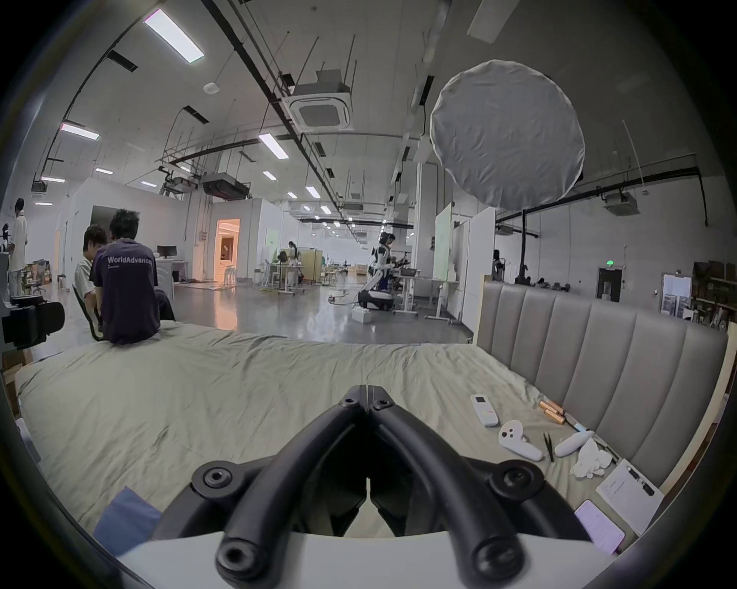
Depth to the spot at (482, 173), please. Answer in meters. Tell me briefly.
Answer:
Depth: 0.97 m.
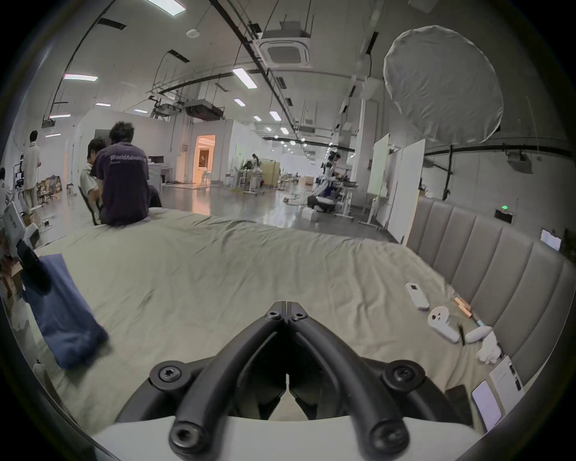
Depth to the spot at (181, 343), please. Answer in meters. Tell me briefly.
Answer:
Depth: 0.24 m.
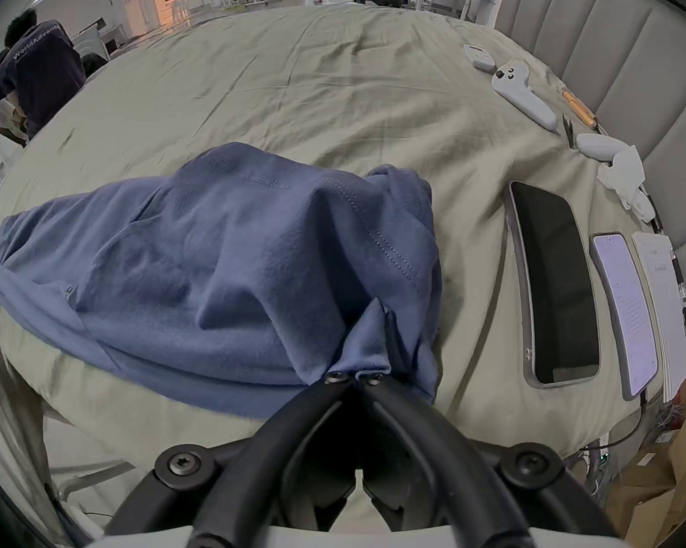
Depth to the spot at (391, 124), please. Answer in meters. Tell me briefly.
Answer:
Depth: 0.20 m.
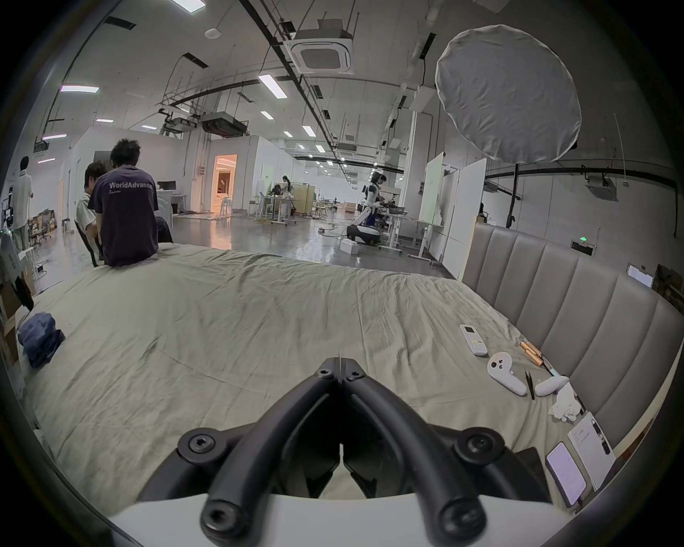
Depth to the spot at (430, 308), please. Answer in meters. Tell me briefly.
Answer:
Depth: 0.67 m.
